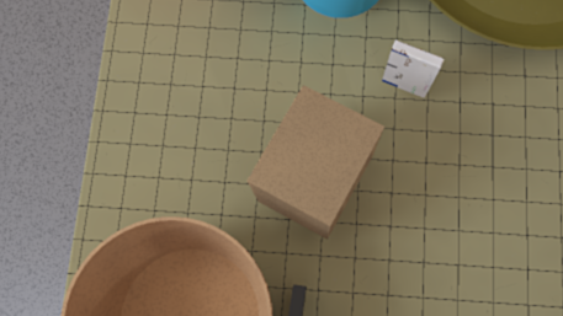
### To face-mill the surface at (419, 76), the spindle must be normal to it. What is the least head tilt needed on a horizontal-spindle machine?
Roughly 0°.

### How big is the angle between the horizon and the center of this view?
Roughly 75°.

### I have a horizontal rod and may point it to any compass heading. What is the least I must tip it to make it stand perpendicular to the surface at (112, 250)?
Roughly 4°.

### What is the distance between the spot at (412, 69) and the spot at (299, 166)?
Roughly 0.110m.

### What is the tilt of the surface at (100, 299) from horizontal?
Roughly 78°.

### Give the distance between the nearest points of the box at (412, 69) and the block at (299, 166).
Roughly 0.054m.

